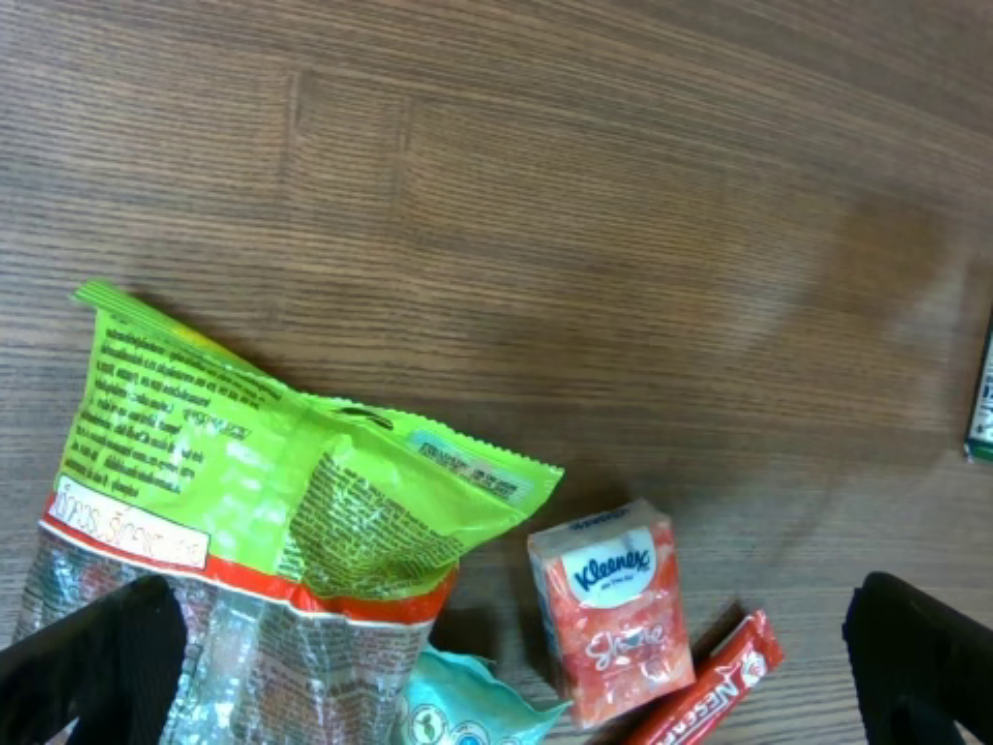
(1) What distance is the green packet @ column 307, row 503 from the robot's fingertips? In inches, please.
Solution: Close to 4.2 inches.
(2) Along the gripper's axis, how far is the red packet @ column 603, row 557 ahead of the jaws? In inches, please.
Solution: About 4.7 inches along the axis.
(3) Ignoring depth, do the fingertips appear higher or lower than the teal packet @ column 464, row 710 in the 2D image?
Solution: The fingertips are higher in the 2D image.
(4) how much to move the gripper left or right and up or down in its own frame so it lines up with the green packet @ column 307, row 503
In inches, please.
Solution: To center the green packet @ column 307, row 503 on the tool axis, the gripper moves 2.3 inches to the left and 1.7 inches down.
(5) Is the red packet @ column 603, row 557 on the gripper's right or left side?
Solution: Should be right.
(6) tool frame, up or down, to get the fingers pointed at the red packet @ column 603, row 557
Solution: In the tool frame, pointing straight at the red packet @ column 603, row 557 requires the gripper to move down.
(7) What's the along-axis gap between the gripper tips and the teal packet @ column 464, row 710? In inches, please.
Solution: Still 3.4 inches.
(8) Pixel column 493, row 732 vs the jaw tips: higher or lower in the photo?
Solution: Pixel column 493, row 732 is lower in the photo.
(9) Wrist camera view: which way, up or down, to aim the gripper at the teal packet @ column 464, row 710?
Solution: Go down to aim at the teal packet @ column 464, row 710.
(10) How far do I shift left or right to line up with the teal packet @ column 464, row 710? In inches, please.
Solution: It comes to 0.7 inches to the left.
